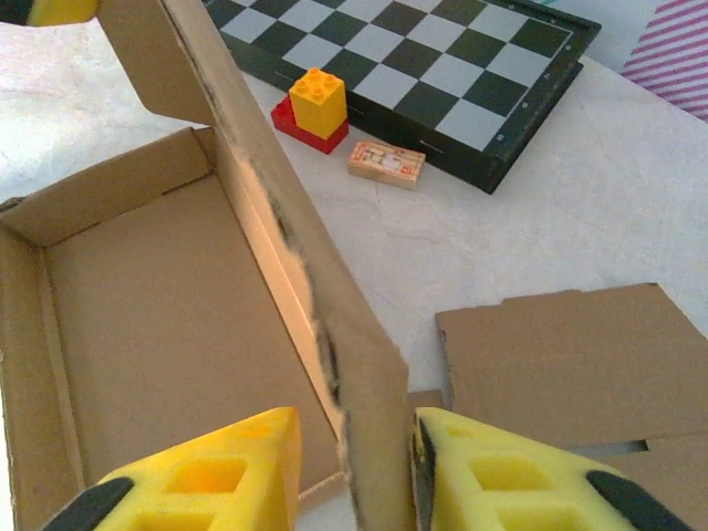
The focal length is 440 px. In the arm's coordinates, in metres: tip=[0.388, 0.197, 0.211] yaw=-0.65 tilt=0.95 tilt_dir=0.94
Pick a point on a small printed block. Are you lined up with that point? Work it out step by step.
Small printed block: pixel (389, 165)
Where the gripper would land if lowered straight down: (355, 430)
Offset right in the picture ≈ 0.026 m
Offset up in the picture ≈ 0.230 m
Picture right, in the arm's axes = (cos(yaw), sin(yaw)) = (cos(-0.65), sin(-0.65)) = (0.796, -0.605)
Picture up, in the arm's axes = (-sin(yaw), cos(yaw)) = (0.605, 0.796)
Move = offset right × picture right + offset up × picture up = 0.026 × (0.796, -0.605) + 0.230 × (0.605, 0.796) = (0.160, 0.167) m
Target = tip + move = (0.388, 0.197) + (0.160, 0.167) = (0.548, 0.364) m
Distance to move = √(0.160² + 0.167²) = 0.231 m
Lined up (within 0.02 m)? 0.231 ≥ 0.02, so no
